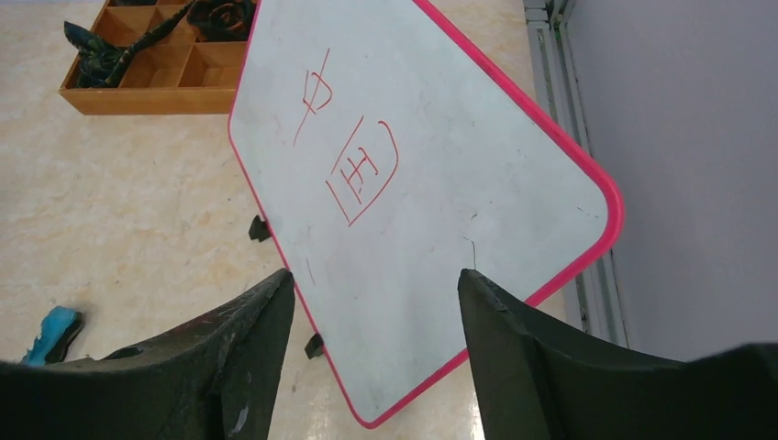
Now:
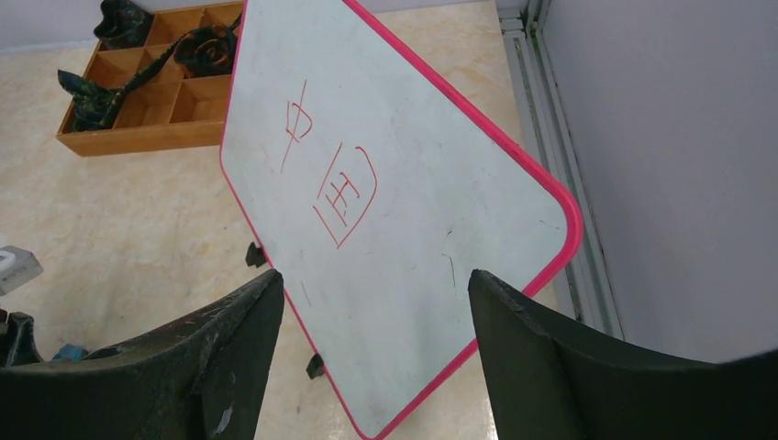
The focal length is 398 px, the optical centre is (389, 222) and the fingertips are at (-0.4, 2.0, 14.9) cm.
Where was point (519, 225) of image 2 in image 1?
[553, 212]
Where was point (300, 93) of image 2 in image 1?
[321, 63]
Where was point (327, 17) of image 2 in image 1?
out of view
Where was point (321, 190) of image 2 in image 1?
[336, 165]
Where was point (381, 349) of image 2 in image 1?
[387, 333]
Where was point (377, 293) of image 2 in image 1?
[388, 275]
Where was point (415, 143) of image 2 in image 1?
[444, 120]
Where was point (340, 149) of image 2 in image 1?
[361, 123]
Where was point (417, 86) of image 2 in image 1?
[453, 59]
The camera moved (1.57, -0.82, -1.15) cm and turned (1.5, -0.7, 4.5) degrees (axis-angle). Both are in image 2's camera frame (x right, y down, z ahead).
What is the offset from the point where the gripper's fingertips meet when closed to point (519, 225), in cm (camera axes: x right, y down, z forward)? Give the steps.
In image 1: (553, 212)
Lens distortion: small
Corrected for the turn = (553, 212) rotated by (-1.5, 0.7, -4.5) degrees = (558, 209)
Parallax in x = 558 - 519 = 39 px
Pixels from centre = 558 - 389 = 169 px
Depth = (focal length * move right - pixels from centre * move ahead) / parallax = (398 * 1.57 - 169 * (-1.15)) / 39 = (624.86 - (-194.35)) / 39 = 819.21 / 39 = 21.0 cm
Right of the camera = (x - centre x) * depth / focal length = (519 - 389) * 21.0 / 398 = 6.9 cm
Down from the camera = (y - centre y) * depth / focal length = (225 - 222) * 21.0 / 398 = 0.2 cm
Offset = (right, down, depth) - fingertips = (6.9, 0.2, 21.0) - (-0.4, 2.0, 14.9) = (7.3, -1.8, 6.1) cm
Between the fingers? no
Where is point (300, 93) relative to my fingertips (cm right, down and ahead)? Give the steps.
In image 1: (321, 63)
Lens distortion: small
Corrected for the turn = (321, 63) rotated by (-1.5, 0.7, -4.5) degrees = (315, 81)
Parallax in x = 315 - 300 = 15 px
Pixels from centre = 315 - 389 = -74 px
Depth = (focal length * move right - pixels from centre * move ahead) / parallax = (398 * 1.57 - (-74) * (-1.15)) / 15 = (624.86 - 85.1) / 15 = 539.76 / 15 = 36.0 cm
Right of the camera = (x - centre x) * depth / focal length = (300 - 389) * 36.0 / 398 = -8.1 cm
Down from the camera = (y - centre y) * depth / focal length = (93 - 222) * 36.0 / 398 = -11.7 cm
Offset = (right, down, depth) - fingertips = (-8.1, -11.7, 36.0) - (-0.4, 2.0, 14.9) = (-7.7, -13.7, 21.1) cm
Between the fingers? no
